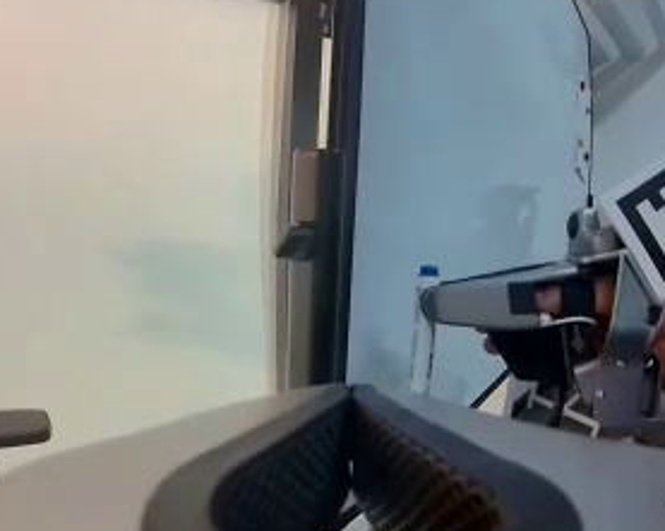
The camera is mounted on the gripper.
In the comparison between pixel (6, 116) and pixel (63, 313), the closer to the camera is pixel (6, 116).
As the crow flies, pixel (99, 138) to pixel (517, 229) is 38.2 in.
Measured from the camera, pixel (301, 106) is 41.4 in away.
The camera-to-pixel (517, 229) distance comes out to 20.3 in.
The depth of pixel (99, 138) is 31.8 in.
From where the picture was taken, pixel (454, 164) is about 13.3 in away.
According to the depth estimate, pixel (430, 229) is 12.8 in from the camera.
